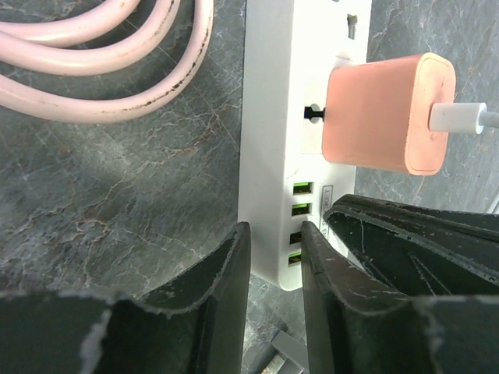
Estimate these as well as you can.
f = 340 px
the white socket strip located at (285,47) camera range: 12.8cm.
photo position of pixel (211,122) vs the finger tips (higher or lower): Higher.
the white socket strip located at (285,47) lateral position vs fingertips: Right: 0.5cm.
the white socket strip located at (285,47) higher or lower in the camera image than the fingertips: Higher.
